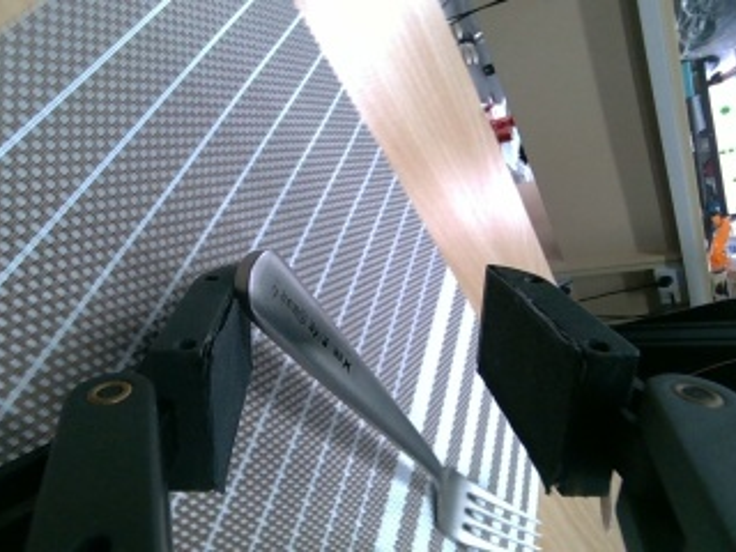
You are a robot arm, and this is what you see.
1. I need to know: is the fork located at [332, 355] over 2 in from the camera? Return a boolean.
true
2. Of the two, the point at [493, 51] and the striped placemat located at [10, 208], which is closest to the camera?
striped placemat located at [10, 208]
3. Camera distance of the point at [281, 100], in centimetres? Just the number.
13.7
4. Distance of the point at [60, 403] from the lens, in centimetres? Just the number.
7.9
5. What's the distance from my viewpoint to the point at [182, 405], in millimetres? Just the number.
67
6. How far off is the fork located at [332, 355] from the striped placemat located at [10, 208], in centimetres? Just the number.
6.2
